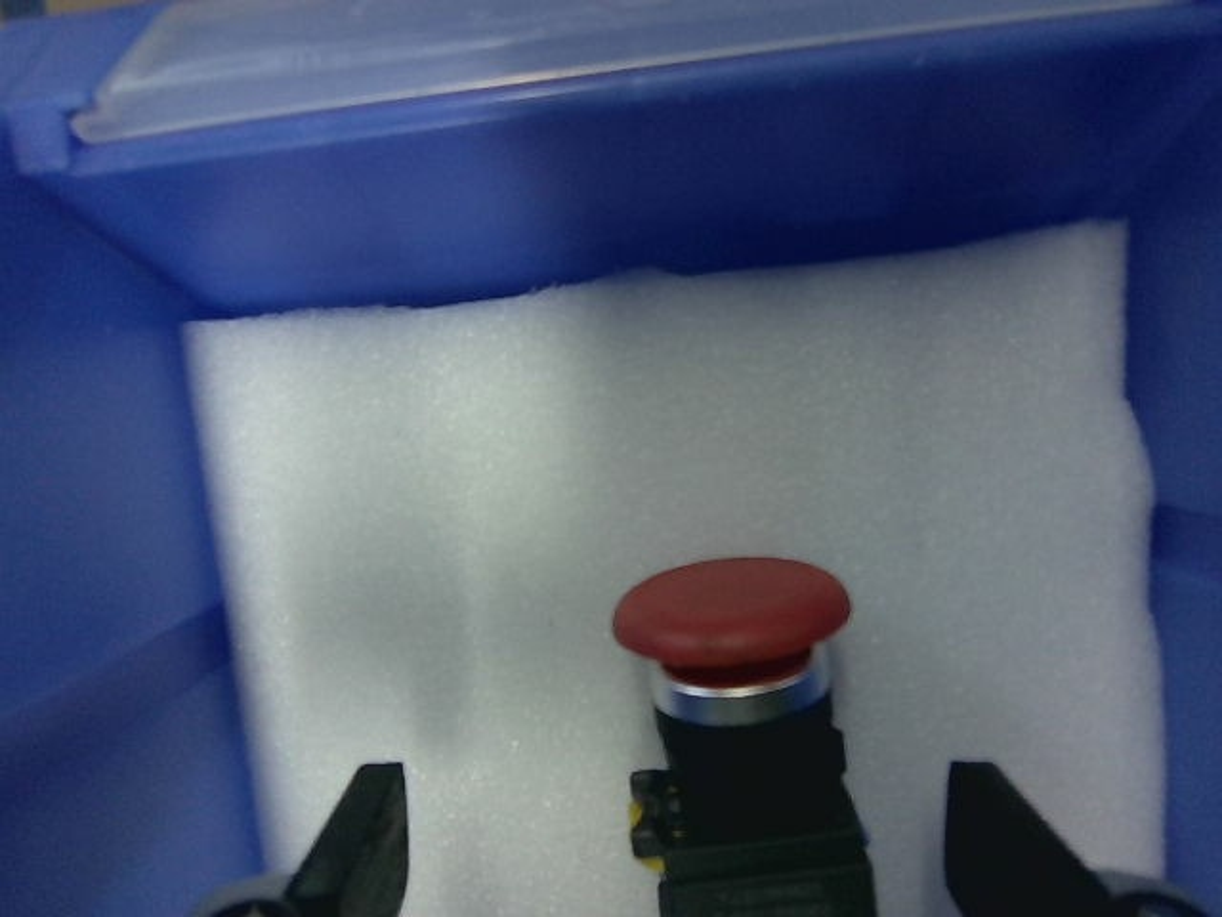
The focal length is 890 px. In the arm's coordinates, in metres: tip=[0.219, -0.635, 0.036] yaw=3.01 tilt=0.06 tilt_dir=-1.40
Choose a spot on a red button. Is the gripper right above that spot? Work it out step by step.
Red button: at (739, 619)
Where the gripper would land: (684, 779)
Error right in the picture ≈ 0.007 m
Error up in the picture ≈ 0.035 m
Picture right, in the arm's axes = (cos(yaw), sin(yaw)) = (cos(3.01), sin(3.01)) = (-0.991, 0.131)
Picture up, in the arm's axes = (-sin(yaw), cos(yaw)) = (-0.131, -0.991)
Move = error right × picture right + error up × picture up = 0.007 × (-0.991, 0.131) + 0.035 × (-0.131, -0.991) = (-0.012, -0.034) m
Target = tip + move = (0.219, -0.635) + (-0.012, -0.034) = (0.207, -0.669) m
Length of the move = √((-0.012)² + (-0.034)²) = 0.036 m
Lined up (within 0.02 m)? 0.036 ≥ 0.02, so no
